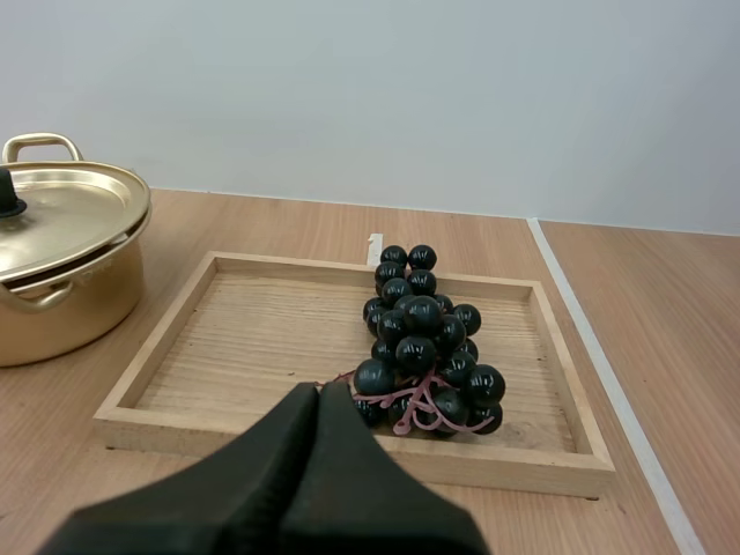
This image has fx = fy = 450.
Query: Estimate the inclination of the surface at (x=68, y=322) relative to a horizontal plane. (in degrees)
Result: About 75°
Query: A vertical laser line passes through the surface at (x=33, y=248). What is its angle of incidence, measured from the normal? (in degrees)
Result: About 6°
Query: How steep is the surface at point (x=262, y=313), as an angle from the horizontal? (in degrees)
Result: About 1°
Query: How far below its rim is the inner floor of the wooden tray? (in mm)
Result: About 16 millimetres
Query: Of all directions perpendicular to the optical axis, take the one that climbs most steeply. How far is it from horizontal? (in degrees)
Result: About 54°
